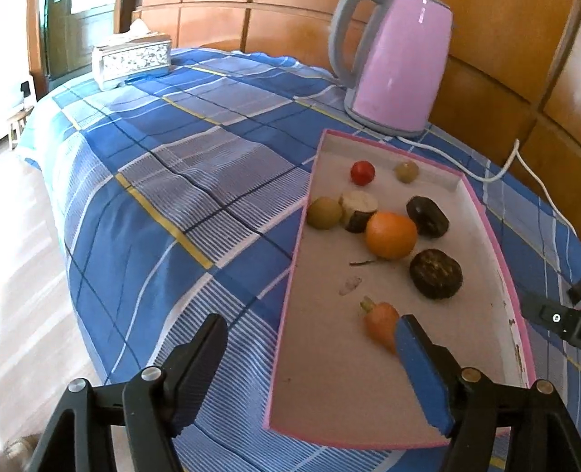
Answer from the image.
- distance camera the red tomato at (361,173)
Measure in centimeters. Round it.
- Approximately 27 centimeters
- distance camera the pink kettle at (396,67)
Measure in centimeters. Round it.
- Approximately 33 centimeters
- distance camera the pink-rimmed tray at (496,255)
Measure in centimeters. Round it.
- Approximately 21 centimeters
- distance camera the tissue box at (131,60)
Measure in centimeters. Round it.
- Approximately 42 centimeters
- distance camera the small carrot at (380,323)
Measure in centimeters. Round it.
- Approximately 16 centimeters
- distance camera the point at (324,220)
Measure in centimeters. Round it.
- Approximately 22 centimeters
